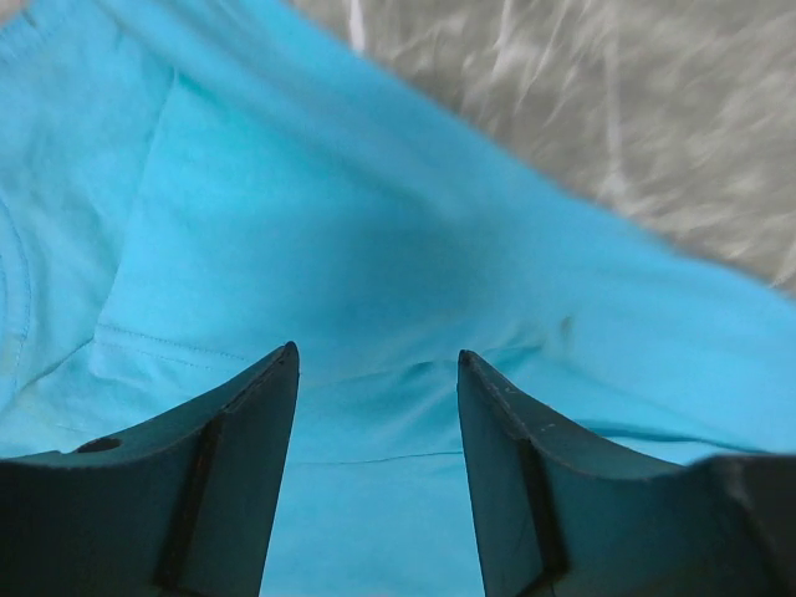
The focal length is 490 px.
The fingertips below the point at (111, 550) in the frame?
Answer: No
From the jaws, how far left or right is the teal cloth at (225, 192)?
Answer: Left: 6.0 centimeters
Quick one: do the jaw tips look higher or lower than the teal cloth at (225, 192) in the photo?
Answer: Lower
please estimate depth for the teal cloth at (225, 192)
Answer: About 18.5 centimeters
